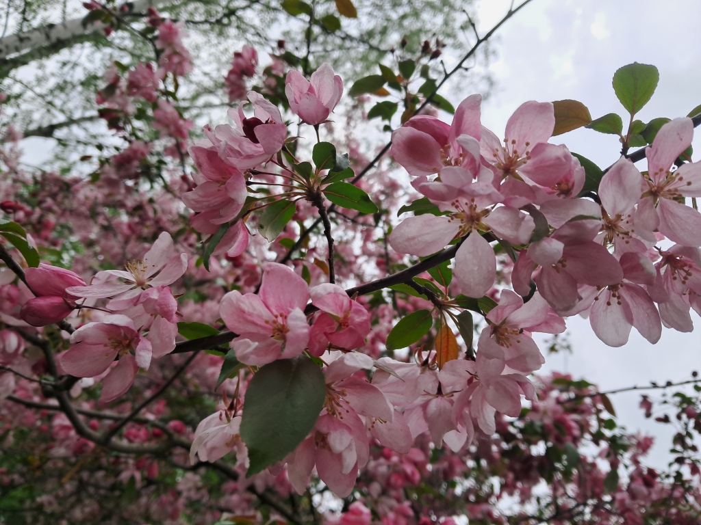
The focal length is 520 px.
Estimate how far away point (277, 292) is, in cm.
18.1
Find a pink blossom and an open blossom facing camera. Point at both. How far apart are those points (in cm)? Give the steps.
Pink blossom: at (138, 273), depth ≈ 22.7 cm
Open blossom facing camera: at (268, 317), depth ≈ 18.2 cm
Difference in the image plane ≈ 6.6 cm
Depth difference = 22.7 - 18.2 = 4.5 cm
Distance = √(difference in the image plane² + depth difference²) = √(6.6² + 4.5²) = 8.0 cm
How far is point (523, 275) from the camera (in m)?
0.183
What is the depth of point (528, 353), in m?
0.198
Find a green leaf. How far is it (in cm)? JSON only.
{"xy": [281, 409], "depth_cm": 15.6}
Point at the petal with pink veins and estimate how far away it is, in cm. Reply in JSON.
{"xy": [424, 234], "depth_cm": 19.3}
